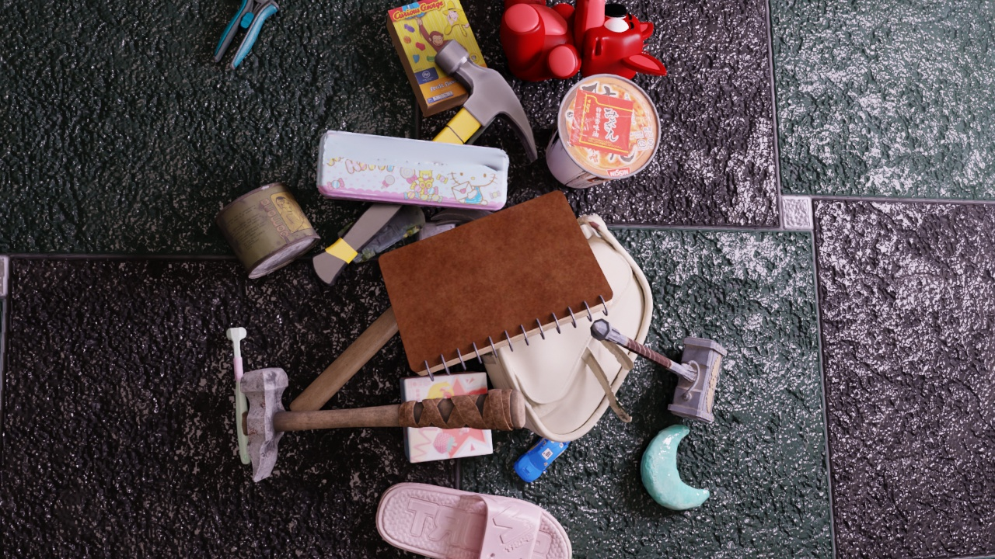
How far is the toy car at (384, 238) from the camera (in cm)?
85.3
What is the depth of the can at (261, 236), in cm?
80.0
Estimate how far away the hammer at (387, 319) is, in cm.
83.8
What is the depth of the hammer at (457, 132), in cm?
83.5
